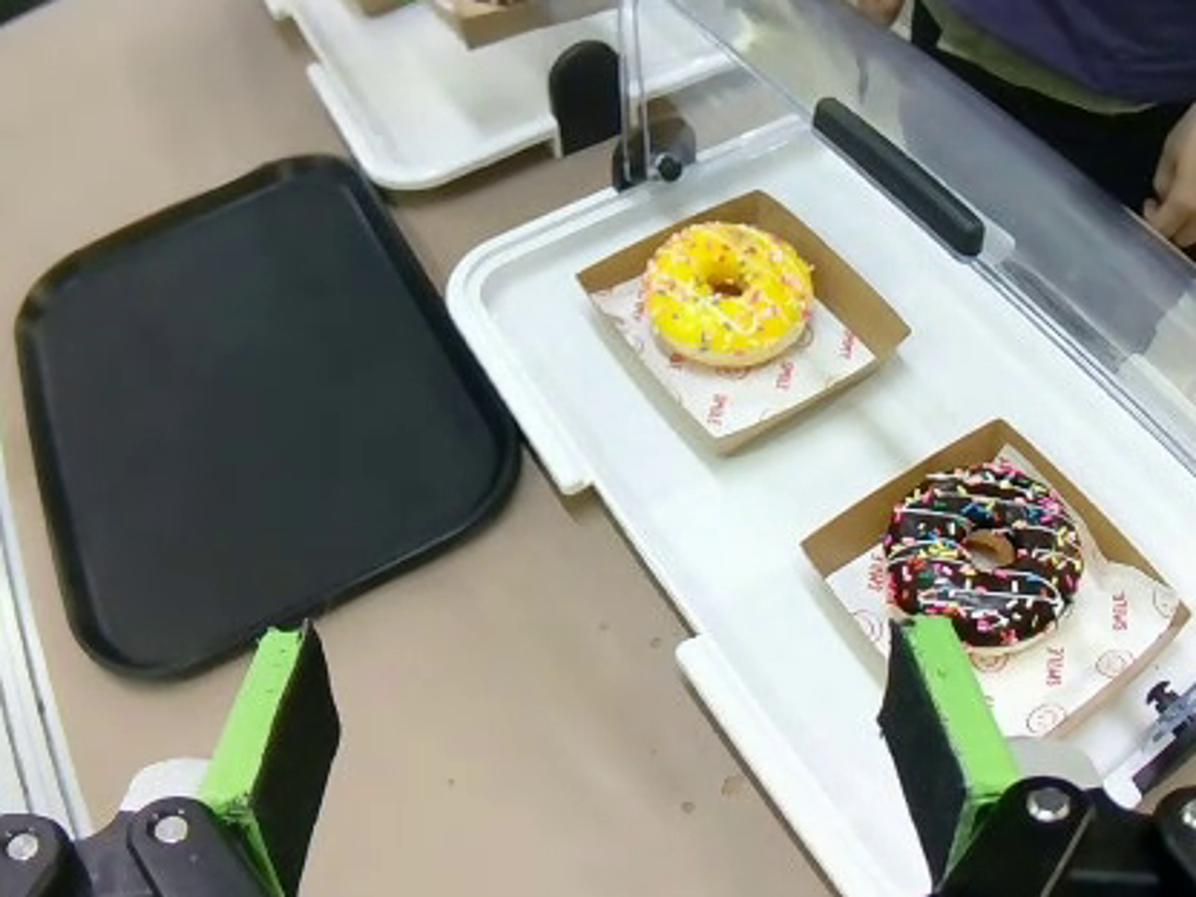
left or right: which way does the white display tray at column 792, row 682 go to reach the sprinkled donut at column 981, row 547? Answer: Right
If the robot picked up the black tray at column 265, row 424, which horizontal direction would it need to carry it to reach the yellow donut at column 725, row 288? Answer: Right
Is the yellow donut at column 725, row 288 more than 20 cm wide? Answer: No
